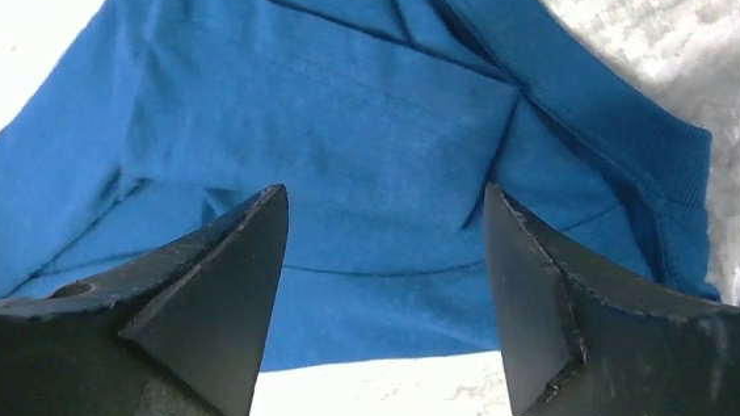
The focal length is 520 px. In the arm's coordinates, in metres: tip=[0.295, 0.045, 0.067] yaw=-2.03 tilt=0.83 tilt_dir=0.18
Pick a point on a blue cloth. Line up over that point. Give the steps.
Blue cloth: at (319, 25)
Where the gripper would land: (458, 160)
Error right in the image ≈ -0.059 m
Error up in the image ≈ 0.047 m
Image right, in the arm's axes = (cos(yaw), sin(yaw)) = (cos(-2.03), sin(-2.03)) = (-0.443, -0.896)
Image up, in the arm's axes = (-sin(yaw), cos(yaw)) = (0.896, -0.443)
Move = error right * image right + error up * image up = -0.059 * (-0.443, -0.896) + 0.047 * (0.896, -0.443) = (0.068, 0.032) m
New position = tip + move = (0.295, 0.045) + (0.068, 0.032) = (0.363, 0.077) m
Distance to move = sqrt(0.068^2 + 0.032^2) = 0.075 m
Already lined up (within 0.02 m)? 0.075 >= 0.02, so no
